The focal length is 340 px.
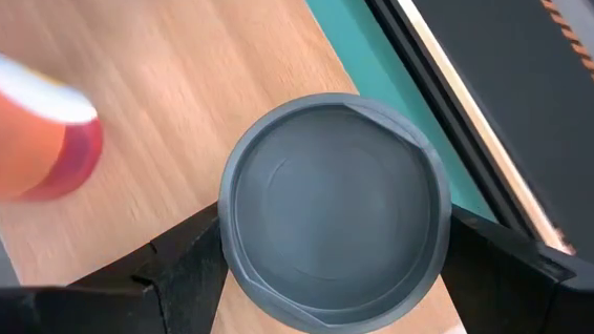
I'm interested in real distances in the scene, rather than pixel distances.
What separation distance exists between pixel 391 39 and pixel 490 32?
105.1 centimetres

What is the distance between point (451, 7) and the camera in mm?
1152

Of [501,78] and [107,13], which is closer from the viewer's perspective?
[107,13]

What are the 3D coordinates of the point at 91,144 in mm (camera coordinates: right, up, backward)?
(-101, 11, -171)

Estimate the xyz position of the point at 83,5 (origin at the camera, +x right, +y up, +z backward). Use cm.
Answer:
(-11.8, 8.9, -19.1)

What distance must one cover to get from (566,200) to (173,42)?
1291mm

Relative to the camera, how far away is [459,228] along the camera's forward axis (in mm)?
88

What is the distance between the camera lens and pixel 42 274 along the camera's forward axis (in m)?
0.17

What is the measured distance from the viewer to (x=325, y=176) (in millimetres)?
100

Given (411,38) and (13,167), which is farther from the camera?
(411,38)

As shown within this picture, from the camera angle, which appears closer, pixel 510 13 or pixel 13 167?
pixel 13 167

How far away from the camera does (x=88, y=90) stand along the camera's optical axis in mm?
184

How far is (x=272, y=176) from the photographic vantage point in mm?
101

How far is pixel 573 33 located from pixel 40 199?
1.53 metres

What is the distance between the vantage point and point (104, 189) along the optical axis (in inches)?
6.99

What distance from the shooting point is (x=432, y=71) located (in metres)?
0.31

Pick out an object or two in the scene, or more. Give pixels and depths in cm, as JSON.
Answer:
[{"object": "shelf board", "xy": [184, 88], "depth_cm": 18.3}]

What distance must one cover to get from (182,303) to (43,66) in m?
0.18
